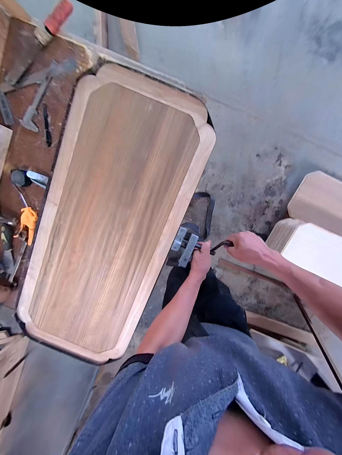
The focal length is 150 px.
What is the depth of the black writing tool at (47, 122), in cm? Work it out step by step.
Edges: (44, 102), (49, 147)
True size across the line of sight ≈ 15.2 cm
Size in pixels = √((49 - 44)² + (147 - 102)²) = 45 px
Depth = focal length × true size / size in pixels = 150 × 15.2 / 45 = 50.7 cm
